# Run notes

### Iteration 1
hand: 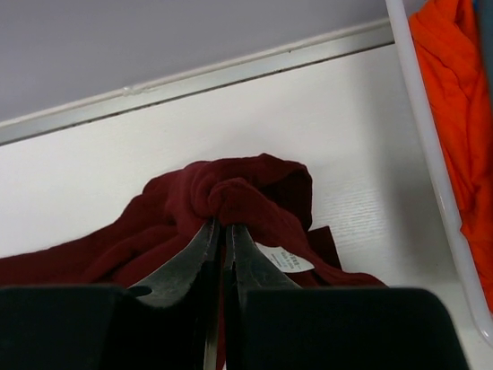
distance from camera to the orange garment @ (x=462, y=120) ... 0.29 metres
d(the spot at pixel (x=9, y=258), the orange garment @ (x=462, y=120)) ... 0.53 metres
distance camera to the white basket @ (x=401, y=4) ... 0.31 metres
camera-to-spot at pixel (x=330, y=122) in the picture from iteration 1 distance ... 0.42 metres

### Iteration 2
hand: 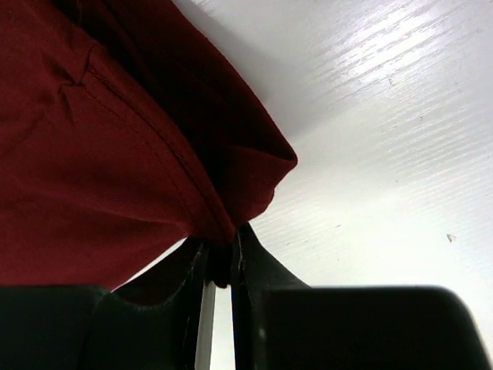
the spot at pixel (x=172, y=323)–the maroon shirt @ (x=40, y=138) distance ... 0.13 metres
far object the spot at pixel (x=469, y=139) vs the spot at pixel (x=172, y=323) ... The spot at pixel (x=469, y=139)

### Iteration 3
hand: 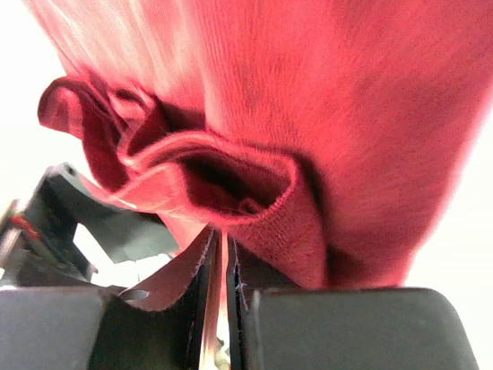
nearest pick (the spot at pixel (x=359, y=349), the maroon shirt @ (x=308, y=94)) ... The spot at pixel (x=359, y=349)
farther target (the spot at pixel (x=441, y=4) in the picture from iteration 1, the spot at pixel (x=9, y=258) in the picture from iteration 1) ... The spot at pixel (x=9, y=258) in the picture from iteration 1
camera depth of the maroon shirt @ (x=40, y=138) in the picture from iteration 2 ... 0.16 metres
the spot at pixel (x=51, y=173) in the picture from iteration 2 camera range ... 0.17 metres
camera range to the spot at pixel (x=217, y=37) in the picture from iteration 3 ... 0.08 metres
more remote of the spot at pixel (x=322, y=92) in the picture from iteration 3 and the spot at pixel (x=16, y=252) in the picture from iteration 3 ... The spot at pixel (x=16, y=252) in the picture from iteration 3
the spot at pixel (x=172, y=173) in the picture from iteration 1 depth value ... 0.43 metres
